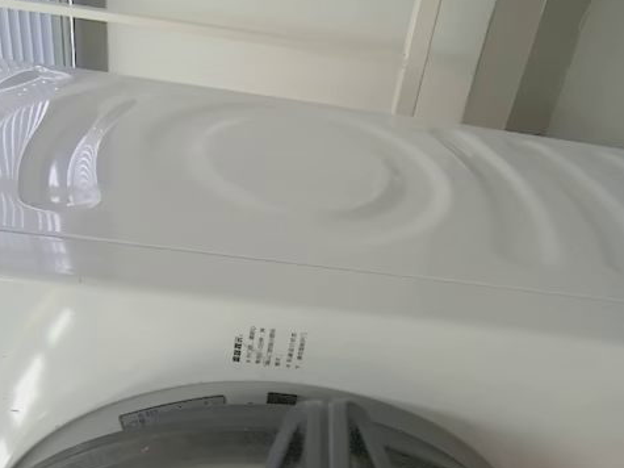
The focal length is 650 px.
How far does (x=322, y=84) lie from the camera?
1.434 metres

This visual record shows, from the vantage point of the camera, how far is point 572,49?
1223 mm

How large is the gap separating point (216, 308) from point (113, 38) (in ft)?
3.633

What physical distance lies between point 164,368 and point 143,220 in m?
0.125

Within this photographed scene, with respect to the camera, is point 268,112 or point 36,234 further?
point 268,112

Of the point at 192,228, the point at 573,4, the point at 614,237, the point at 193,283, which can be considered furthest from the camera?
the point at 573,4

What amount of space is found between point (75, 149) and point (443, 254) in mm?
352

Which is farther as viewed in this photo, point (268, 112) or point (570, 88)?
point (570, 88)

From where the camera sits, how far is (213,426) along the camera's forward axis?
1.399ft

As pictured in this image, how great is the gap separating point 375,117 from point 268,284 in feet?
1.503

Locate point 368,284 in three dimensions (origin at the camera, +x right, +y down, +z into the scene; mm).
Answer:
(40, 36, 470)

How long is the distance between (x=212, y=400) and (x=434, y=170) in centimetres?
37.8

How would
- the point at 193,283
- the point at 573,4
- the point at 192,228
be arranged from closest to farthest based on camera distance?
the point at 193,283 < the point at 192,228 < the point at 573,4

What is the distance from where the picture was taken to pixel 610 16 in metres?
1.121

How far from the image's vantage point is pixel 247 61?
4.653 feet

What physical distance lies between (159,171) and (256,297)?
0.217 metres

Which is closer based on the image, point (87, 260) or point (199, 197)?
point (87, 260)

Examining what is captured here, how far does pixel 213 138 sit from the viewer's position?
0.714 meters

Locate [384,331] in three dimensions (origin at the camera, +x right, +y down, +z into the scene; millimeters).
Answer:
(50, 67, 445)

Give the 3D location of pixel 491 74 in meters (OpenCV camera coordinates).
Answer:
(0.359, -0.313, 1.382)

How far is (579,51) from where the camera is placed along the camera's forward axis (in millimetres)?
1200

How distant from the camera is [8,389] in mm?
459

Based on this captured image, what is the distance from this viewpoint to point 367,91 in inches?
56.72
